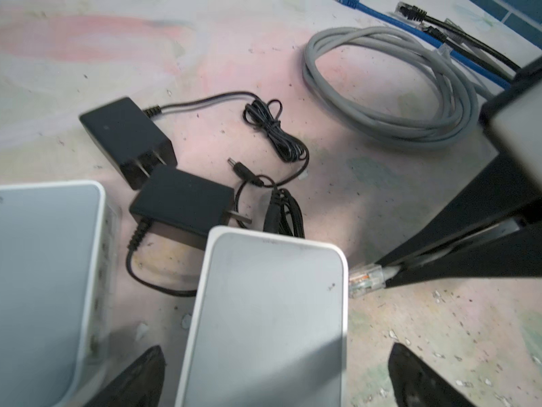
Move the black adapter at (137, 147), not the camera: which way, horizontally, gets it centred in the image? right
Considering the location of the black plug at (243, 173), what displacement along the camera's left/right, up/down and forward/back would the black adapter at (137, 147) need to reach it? 0.063 m right, 0.010 m down, 0.027 m forward
